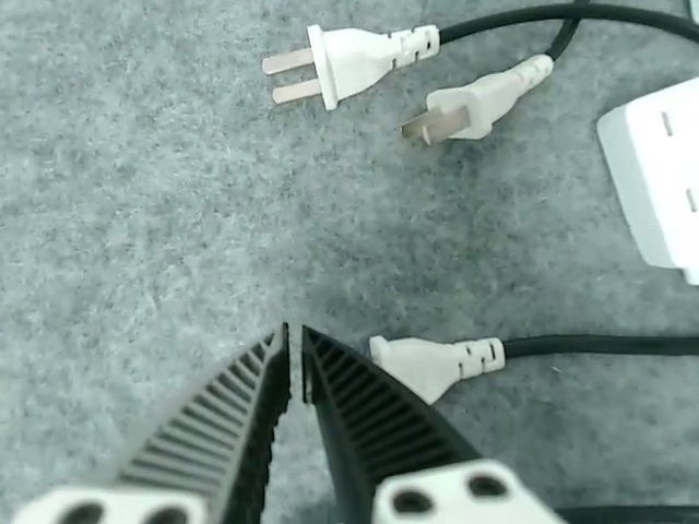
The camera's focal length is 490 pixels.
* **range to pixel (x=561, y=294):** 15 centimeters
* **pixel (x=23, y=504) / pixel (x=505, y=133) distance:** 19 centimeters
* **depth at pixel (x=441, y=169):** 16 centimeters
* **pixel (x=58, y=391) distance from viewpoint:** 16 centimeters
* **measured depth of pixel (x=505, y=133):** 16 centimeters
